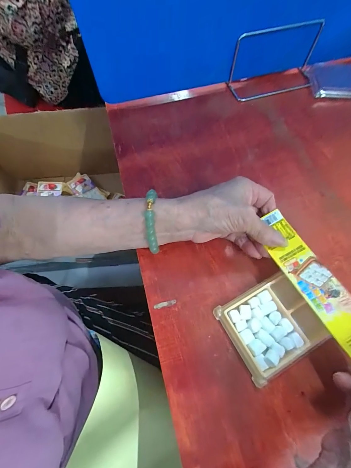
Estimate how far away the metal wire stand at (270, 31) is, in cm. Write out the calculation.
Endpoints: (237, 101), (324, 19)
Real size ~ 19.7 cm
Size in pixels = sqrt((324 - 237)**2 + (101 - 19)**2) = 120 px
Focal length ~ 230 px
Distance = focal length * real size / size in pixels = 230 * 19.7 / 120 = 37.8 cm
